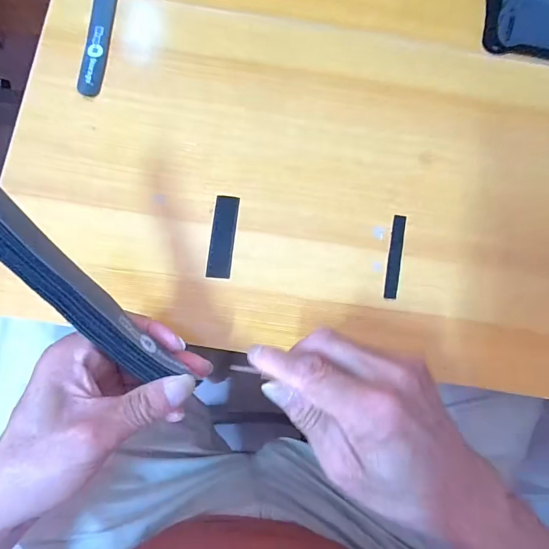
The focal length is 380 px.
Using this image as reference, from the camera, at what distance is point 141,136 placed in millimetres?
333

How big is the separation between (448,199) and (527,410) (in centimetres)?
19.7

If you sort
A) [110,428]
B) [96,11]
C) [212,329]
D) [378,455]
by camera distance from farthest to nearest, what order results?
1. [96,11]
2. [212,329]
3. [110,428]
4. [378,455]

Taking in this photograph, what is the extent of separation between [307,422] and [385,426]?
5.0cm

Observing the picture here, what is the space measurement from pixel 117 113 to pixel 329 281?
0.772ft

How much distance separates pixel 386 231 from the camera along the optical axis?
324mm

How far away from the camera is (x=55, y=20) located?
0.34m

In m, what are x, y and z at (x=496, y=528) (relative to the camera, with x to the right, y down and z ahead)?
(0.121, 0.139, 0.209)

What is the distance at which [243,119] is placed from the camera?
13.24 inches

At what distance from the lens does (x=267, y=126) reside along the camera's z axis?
1.104ft

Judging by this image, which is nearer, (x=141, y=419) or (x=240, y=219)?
(x=141, y=419)

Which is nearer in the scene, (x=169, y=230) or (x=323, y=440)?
(x=323, y=440)

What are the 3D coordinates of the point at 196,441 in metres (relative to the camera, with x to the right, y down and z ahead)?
(-0.080, 0.170, 0.392)

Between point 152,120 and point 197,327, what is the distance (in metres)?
0.19

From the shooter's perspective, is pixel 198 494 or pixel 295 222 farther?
pixel 198 494

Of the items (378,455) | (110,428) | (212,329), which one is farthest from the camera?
(212,329)

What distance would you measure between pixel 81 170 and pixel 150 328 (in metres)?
0.16

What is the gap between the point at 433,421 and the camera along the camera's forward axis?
0.683ft

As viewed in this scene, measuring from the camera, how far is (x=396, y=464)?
0.19 meters

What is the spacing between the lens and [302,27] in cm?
35.3

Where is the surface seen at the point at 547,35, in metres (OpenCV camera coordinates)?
(0.249, -0.218, 0.350)

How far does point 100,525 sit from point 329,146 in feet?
1.21

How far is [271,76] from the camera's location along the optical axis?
344 mm
